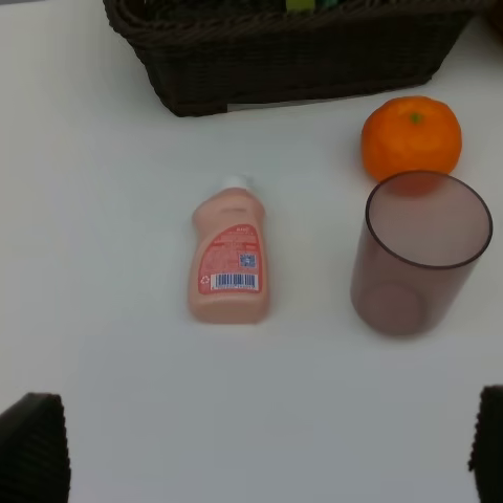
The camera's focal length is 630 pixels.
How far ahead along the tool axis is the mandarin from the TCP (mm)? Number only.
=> 355
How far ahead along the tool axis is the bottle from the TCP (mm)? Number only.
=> 281
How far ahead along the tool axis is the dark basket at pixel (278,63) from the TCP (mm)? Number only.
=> 418
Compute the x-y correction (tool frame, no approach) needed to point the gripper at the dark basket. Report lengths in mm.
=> right 20; up 19
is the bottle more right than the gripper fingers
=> Nope
